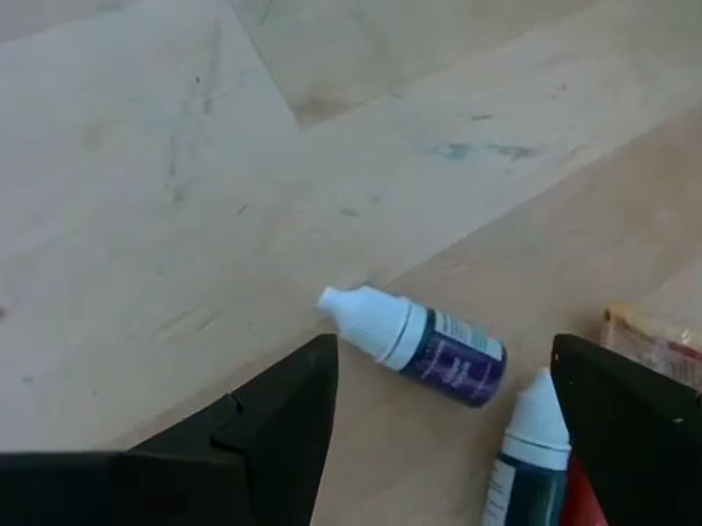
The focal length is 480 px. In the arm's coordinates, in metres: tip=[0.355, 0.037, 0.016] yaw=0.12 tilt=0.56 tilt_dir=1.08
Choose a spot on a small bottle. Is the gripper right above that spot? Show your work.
Small bottle: at (433, 348)
Where the gripper would land: (430, 348)
Gap right in the picture ≈ 0.000 m
Gap up in the picture ≈ 0.000 m
Picture right, in the arm's axes = (cos(yaw), sin(yaw)) = (cos(0.12), sin(0.12)) = (0.993, 0.120)
Picture up, in the arm's axes = (-sin(yaw), cos(yaw)) = (-0.120, 0.993)
Move = gap right × picture right + gap up × picture up = 0.000 × (0.993, 0.120) + 0.000 × (-0.120, 0.993) = (0.000, 0.000) m
Target = tip + move = (0.355, 0.037) + (0.000, 0.000) = (0.355, 0.037) m
Distance to move = √(0.000² + 0.000²) = 0.000 m
Lined up (within 0.02 m)? 0.000 < 0.02, so yes
